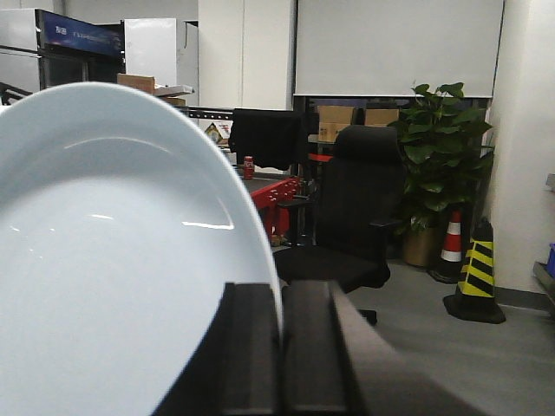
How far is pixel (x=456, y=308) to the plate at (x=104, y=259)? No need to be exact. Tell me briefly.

Looks like 2.58 metres.

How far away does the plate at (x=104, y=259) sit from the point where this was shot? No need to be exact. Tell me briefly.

0.15 metres or so.

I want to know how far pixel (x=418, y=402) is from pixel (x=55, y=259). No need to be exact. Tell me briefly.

They're about 0.14 metres apart.

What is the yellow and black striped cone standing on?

It is standing on the grey floor.

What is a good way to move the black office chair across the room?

Push it gently by its backrest.

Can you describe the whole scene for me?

A smooth white curved object fills the left foreground, close to a dark gripper. Behind it is an indoor workspace with a black office chair, a large leafy plant and two striped safety cones on a grey floor. Cardboard boxes and shelves are visible further back.

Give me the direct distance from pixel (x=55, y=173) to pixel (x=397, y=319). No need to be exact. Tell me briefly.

The distance is about 2.38 metres.

